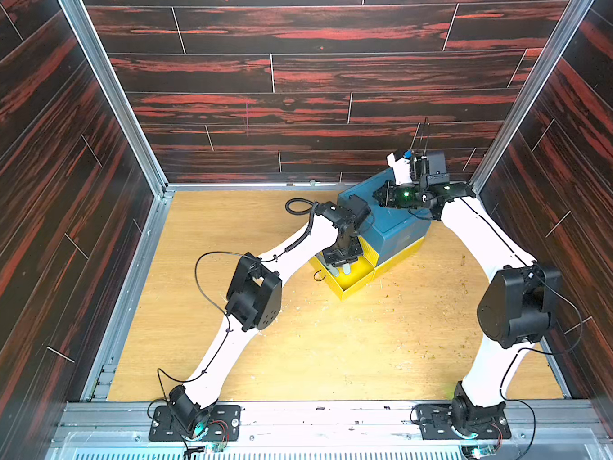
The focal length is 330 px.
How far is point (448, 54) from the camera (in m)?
0.876
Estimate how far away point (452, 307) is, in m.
0.935
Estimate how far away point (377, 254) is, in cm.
87.3
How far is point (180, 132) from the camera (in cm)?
110.2
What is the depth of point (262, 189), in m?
1.225
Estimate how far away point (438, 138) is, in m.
1.095
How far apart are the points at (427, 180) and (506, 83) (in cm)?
51.2
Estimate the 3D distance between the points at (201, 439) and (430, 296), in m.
0.687
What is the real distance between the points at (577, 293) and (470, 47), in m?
0.672
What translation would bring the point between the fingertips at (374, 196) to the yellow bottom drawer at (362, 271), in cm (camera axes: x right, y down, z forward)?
-1.9, 22.1, 8.3
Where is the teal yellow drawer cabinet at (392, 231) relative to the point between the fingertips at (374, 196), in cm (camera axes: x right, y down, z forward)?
2.5, 9.4, -8.7
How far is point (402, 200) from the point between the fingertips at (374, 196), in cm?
13.0
